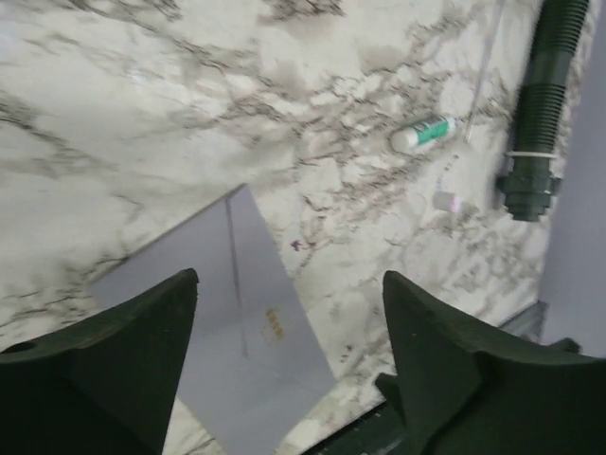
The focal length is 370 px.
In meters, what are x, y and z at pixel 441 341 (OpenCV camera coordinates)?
(0.031, 0.025, 0.084)

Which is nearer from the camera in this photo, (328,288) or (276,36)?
(276,36)

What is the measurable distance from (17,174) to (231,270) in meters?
0.13

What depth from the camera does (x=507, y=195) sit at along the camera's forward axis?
46.2 centimetres

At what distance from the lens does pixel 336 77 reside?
273mm

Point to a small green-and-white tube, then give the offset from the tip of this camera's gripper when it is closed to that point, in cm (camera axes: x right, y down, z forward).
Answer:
(423, 134), offset (11.0, -10.5, 17.6)

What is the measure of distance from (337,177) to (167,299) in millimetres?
206

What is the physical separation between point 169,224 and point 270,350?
13.3 centimetres

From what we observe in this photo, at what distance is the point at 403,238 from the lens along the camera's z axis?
0.38 metres

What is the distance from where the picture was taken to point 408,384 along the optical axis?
112 millimetres

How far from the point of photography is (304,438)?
34.9 centimetres

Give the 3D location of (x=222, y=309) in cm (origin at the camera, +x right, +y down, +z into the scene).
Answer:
(-5.7, 5.3, 25.5)

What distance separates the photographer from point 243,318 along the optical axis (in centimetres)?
26.8

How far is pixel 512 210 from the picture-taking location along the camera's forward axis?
1.507 feet

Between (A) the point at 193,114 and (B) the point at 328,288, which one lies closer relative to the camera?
(A) the point at 193,114

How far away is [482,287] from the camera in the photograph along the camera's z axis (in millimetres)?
534

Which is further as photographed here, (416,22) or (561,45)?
(561,45)

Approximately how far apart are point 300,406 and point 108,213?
23.6cm
